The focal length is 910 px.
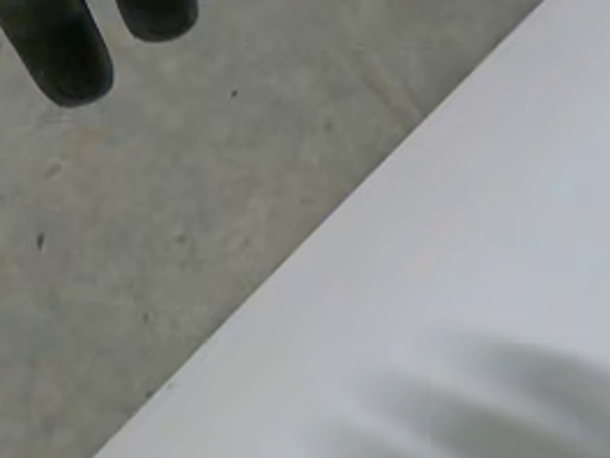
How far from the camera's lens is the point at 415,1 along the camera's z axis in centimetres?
55.7

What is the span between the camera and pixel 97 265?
0.501 meters

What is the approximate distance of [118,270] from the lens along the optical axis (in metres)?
0.504

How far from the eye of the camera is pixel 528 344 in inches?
12.21

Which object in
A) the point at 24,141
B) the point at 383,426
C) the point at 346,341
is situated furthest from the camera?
the point at 24,141

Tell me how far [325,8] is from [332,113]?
0.060 meters

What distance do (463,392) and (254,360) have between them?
0.162m

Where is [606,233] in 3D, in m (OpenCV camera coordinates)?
(0.115, 0.002, 0.333)

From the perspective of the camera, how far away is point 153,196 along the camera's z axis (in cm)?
50.9

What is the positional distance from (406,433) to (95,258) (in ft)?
0.791

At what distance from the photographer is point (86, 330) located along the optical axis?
0.500m

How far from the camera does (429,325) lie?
365mm

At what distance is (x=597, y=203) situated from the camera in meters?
0.355

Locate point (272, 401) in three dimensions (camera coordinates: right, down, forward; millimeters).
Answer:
(-14, 78, 406)

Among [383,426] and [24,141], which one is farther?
[24,141]

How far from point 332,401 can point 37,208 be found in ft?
0.676

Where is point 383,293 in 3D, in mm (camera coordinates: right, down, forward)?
(36, 30, 413)

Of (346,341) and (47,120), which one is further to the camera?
(47,120)

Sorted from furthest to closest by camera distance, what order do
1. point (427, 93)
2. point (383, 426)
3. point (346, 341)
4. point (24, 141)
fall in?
1. point (427, 93)
2. point (24, 141)
3. point (346, 341)
4. point (383, 426)

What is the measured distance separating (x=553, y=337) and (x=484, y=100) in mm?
239

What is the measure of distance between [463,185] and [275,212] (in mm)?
128

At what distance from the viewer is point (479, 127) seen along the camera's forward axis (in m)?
0.490
